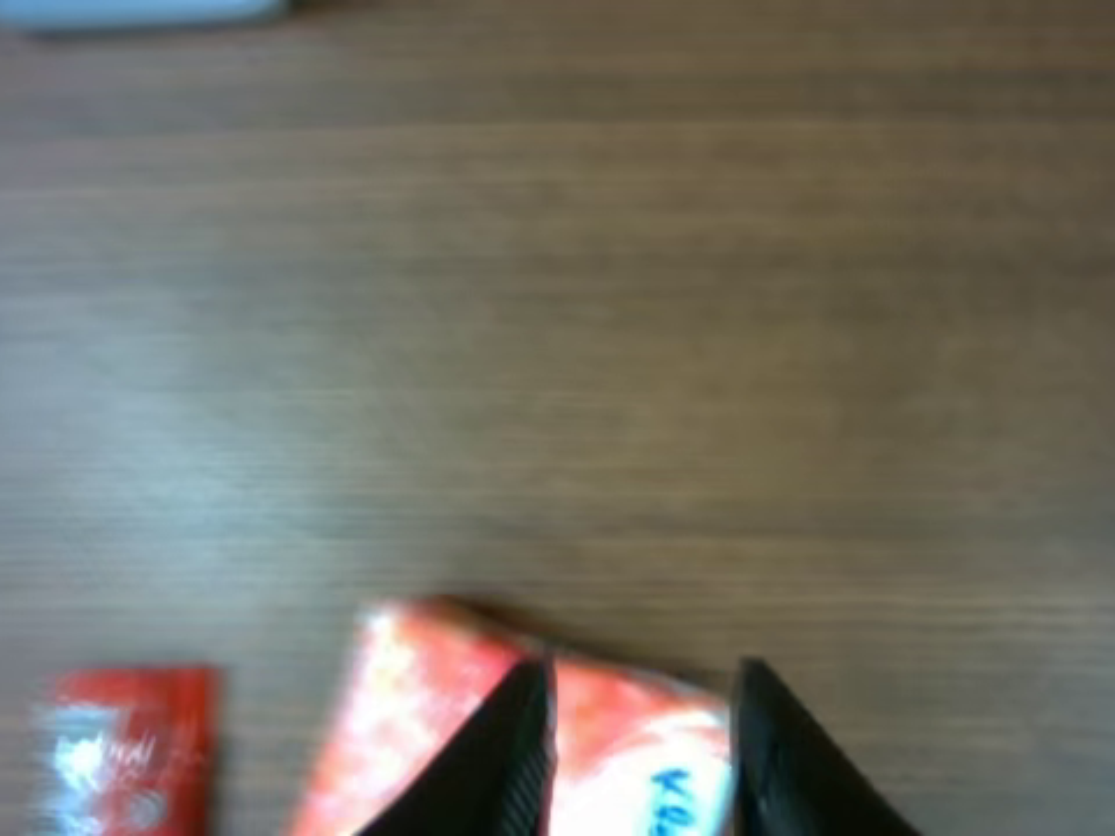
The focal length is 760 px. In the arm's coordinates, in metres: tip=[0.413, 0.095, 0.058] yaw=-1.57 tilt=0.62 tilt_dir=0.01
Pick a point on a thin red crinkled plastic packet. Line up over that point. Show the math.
Thin red crinkled plastic packet: at (126, 730)
Going straight down, the gripper lands at: (646, 637)
Gap right in the picture ≈ -0.110 m
Gap up in the picture ≈ -0.020 m
Picture right, in the arm's axes = (cos(yaw), sin(yaw)) = (cos(-1.57), sin(-1.57)) = (0.001, -1.000)
Picture up, in the arm's axes = (-sin(yaw), cos(yaw)) = (1.000, 0.001)
Move = gap right × picture right + gap up × picture up = -0.110 × (0.001, -1.000) + (-0.020) × (1.000, 0.001) = (-0.020, 0.110) m
Goal = tip + move = (0.413, 0.095) + (-0.020, 0.110) = (0.393, 0.205) m
Distance to move = √((-0.020)² + 0.110²) = 0.112 m
Lined up already (within 0.02 m)? 0.112 ≥ 0.02, so no
